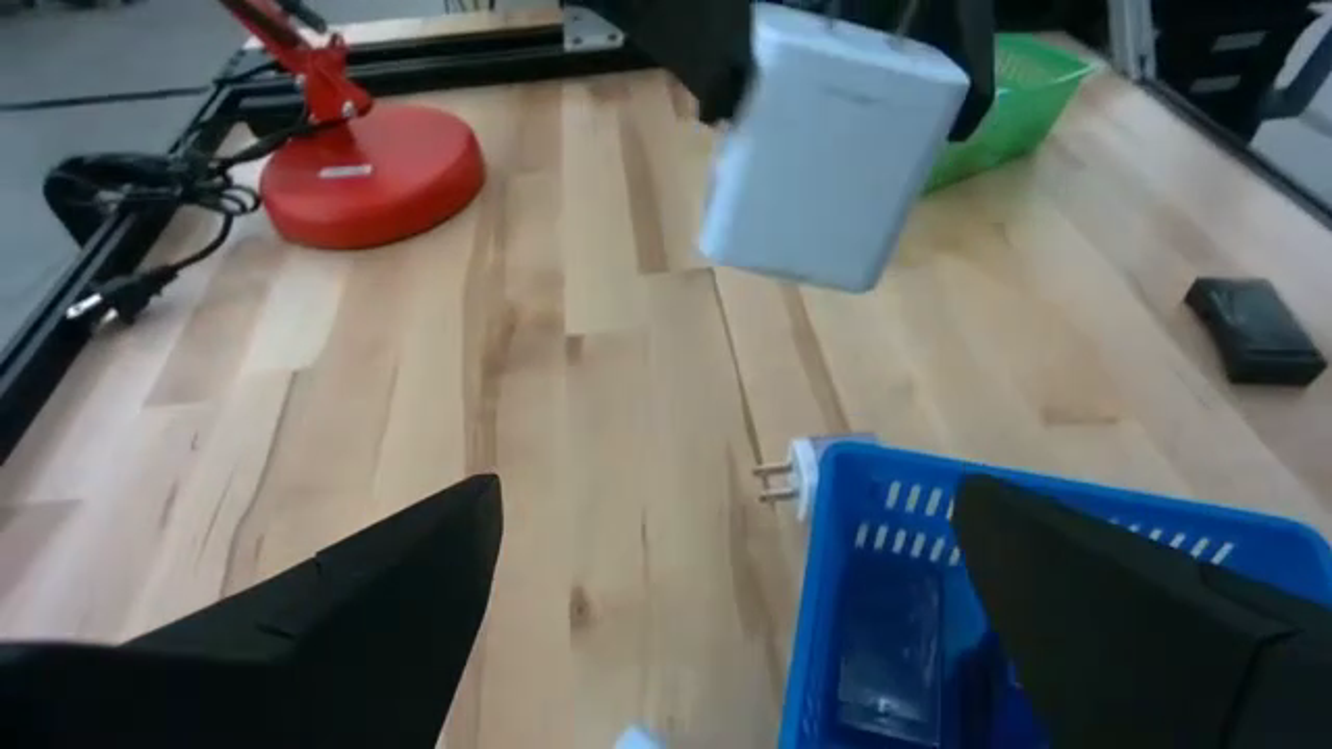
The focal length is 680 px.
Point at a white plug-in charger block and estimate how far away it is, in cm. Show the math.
Pixel: (835, 138)
Endpoints: (731, 128), (926, 181)
Size in the image = √((926 − 731)² + (181 − 128)²) = 202 px
Physical size ≈ 3.6 cm
Depth = focal length × physical size ÷ size in the image = 680 × 3.6 ÷ 202 = 12.1 cm
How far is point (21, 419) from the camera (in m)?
0.337
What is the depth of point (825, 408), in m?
0.322
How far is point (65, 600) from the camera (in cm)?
27.4
